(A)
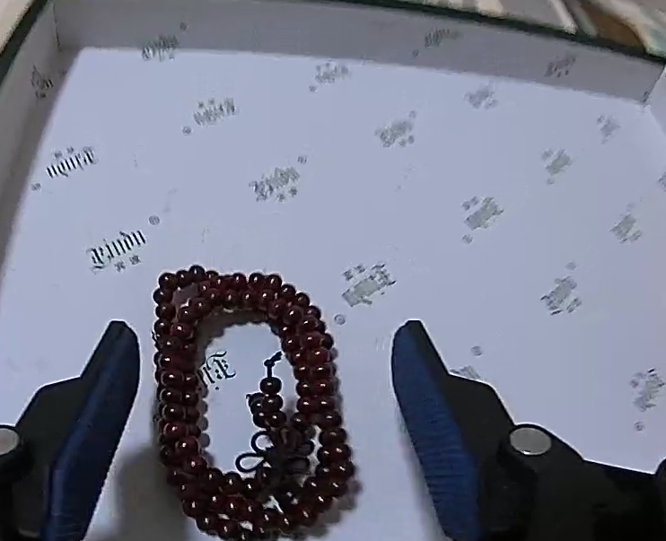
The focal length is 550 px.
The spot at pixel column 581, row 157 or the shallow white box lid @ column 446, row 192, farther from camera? the spot at pixel column 581, row 157
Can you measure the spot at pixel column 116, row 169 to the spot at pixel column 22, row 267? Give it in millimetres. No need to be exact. 49 millimeters
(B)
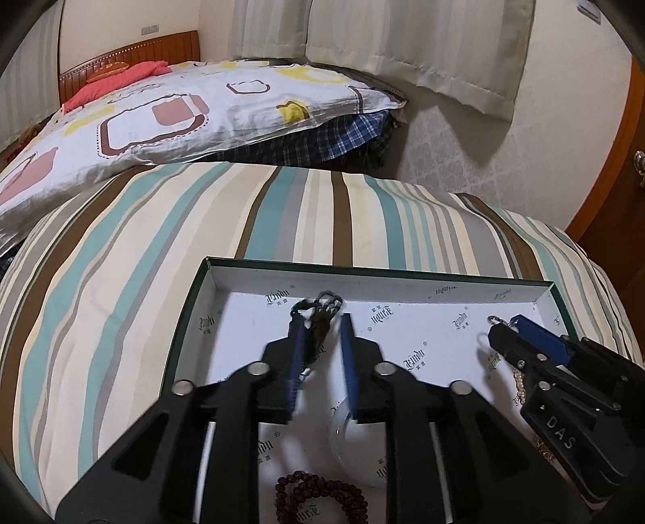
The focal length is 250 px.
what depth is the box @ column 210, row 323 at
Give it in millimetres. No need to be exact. 155 millimeters
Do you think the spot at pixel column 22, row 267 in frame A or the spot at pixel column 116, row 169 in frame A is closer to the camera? the spot at pixel column 22, row 267 in frame A
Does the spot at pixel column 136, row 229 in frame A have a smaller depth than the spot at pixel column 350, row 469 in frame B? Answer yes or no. no
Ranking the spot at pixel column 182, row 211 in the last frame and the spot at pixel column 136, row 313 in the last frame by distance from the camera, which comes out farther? the spot at pixel column 182, row 211 in the last frame
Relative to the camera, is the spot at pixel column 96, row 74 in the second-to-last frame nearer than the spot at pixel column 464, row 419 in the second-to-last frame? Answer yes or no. no
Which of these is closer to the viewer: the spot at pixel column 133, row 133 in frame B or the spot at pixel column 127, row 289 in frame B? the spot at pixel column 127, row 289 in frame B
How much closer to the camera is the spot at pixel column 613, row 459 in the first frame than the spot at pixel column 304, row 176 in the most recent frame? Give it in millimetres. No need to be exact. 164 millimeters
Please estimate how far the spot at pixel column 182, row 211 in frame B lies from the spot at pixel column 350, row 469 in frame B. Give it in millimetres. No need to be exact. 267 millimeters
